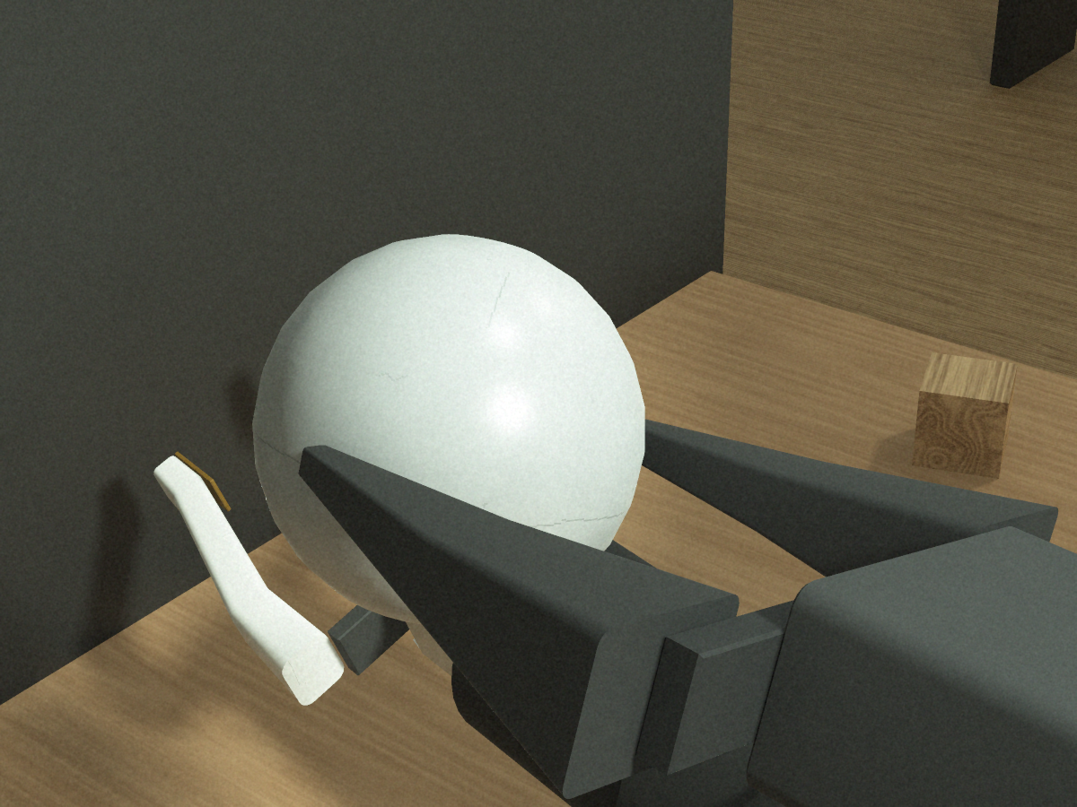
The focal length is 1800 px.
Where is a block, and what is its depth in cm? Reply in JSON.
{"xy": [964, 414], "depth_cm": 77.1}
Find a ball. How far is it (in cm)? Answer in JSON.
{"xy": [450, 398], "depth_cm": 27.5}
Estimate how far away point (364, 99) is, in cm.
71.3
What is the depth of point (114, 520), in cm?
67.2
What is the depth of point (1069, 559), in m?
0.26
